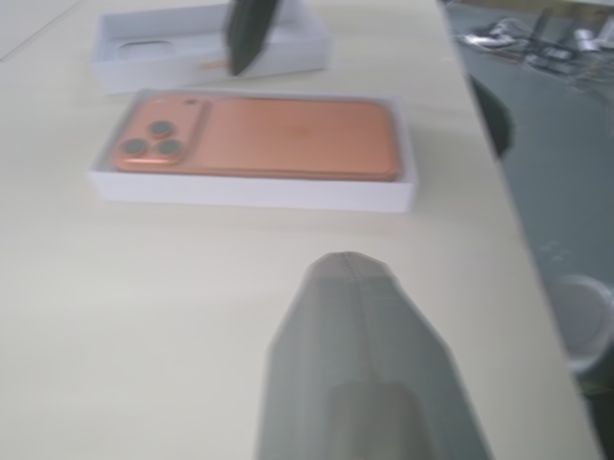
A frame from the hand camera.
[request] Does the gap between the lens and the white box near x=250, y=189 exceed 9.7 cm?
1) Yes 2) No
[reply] 1) Yes
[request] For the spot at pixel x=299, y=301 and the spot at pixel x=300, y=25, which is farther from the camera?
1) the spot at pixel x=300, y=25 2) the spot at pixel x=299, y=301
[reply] 1) the spot at pixel x=300, y=25
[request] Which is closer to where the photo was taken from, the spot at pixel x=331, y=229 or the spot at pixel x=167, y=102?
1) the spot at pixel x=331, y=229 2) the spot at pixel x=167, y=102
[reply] 1) the spot at pixel x=331, y=229
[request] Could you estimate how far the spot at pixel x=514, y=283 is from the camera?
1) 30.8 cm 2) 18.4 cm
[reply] 2) 18.4 cm
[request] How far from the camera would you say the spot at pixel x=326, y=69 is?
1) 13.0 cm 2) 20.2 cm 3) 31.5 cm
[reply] 3) 31.5 cm
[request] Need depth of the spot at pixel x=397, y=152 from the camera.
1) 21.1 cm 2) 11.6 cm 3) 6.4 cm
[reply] 1) 21.1 cm
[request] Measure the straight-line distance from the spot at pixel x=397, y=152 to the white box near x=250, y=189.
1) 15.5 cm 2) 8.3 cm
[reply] 2) 8.3 cm
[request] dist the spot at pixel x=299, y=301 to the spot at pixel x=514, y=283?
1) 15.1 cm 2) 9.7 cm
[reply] 1) 15.1 cm
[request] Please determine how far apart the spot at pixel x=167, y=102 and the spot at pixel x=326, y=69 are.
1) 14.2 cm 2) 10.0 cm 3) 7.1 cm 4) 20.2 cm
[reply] 1) 14.2 cm
